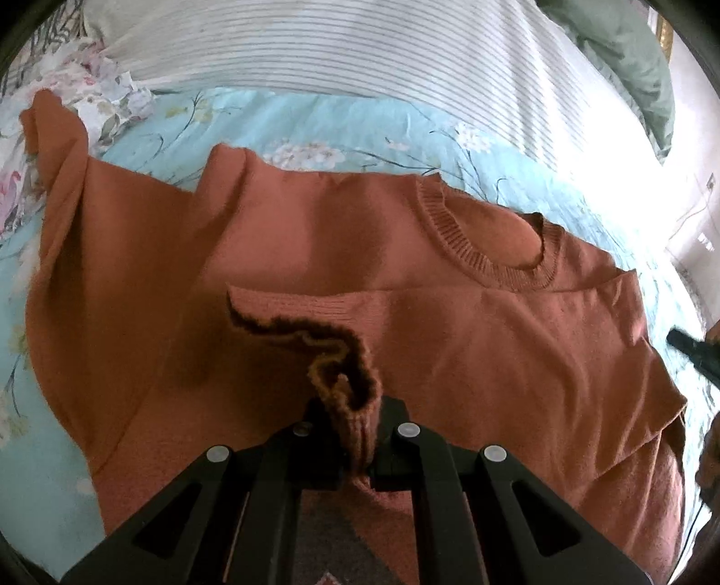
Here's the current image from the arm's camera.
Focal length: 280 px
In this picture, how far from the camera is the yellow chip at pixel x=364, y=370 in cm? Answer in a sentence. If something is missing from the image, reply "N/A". N/A
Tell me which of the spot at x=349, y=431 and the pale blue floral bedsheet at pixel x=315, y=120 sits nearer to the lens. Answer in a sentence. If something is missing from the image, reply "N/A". It's the spot at x=349, y=431.
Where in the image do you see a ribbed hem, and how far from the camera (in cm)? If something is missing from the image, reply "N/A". x=347, y=393, 9.4 centimetres
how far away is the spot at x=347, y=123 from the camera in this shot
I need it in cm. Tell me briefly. Estimated at 25.9 centimetres.
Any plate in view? No
